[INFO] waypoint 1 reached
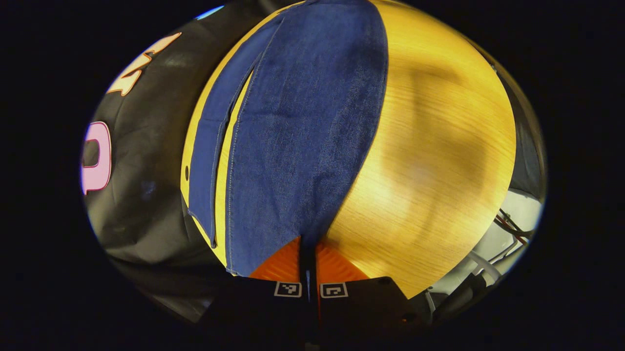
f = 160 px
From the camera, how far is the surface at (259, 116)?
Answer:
17.1 cm
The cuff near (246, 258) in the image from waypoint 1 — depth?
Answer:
19.7 cm
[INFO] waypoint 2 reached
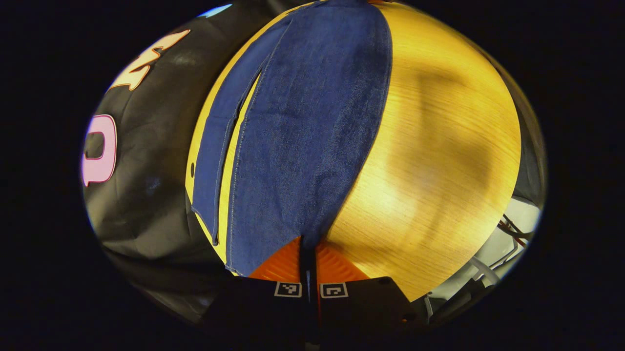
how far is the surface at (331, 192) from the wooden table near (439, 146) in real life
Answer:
9.5 cm
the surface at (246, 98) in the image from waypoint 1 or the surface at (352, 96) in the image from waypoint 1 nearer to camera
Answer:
the surface at (352, 96) in the image from waypoint 1
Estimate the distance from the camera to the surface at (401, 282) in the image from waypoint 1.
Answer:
9.0 cm
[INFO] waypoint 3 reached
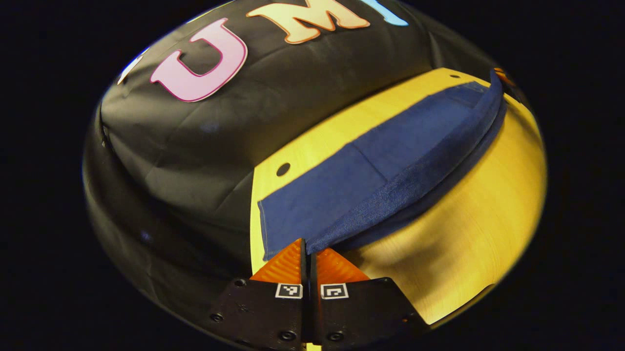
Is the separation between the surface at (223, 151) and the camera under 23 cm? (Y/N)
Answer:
N
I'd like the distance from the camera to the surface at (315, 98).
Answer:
42.3 cm
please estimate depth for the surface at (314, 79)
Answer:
37.0 cm
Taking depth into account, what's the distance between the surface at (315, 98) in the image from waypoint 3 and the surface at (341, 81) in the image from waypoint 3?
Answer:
10.8 cm
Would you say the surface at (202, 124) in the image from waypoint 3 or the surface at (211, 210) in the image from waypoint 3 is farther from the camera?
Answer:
the surface at (211, 210) in the image from waypoint 3
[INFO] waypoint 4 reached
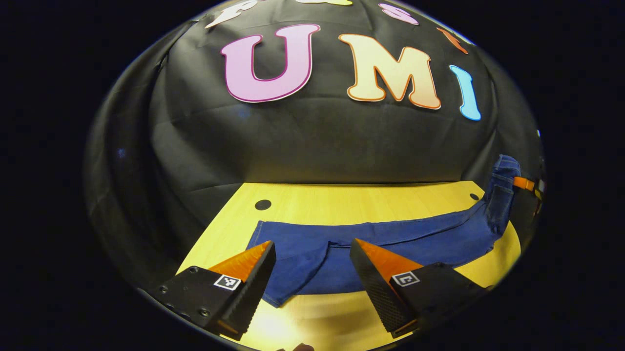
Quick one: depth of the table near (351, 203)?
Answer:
46.9 cm
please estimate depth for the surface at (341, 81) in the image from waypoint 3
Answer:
39.3 cm
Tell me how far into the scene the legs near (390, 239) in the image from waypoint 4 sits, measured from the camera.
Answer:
32.4 cm
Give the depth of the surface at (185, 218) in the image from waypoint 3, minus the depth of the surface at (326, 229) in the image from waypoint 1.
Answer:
37.1 cm
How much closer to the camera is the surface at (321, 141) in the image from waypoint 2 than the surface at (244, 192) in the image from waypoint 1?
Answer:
5.3 cm
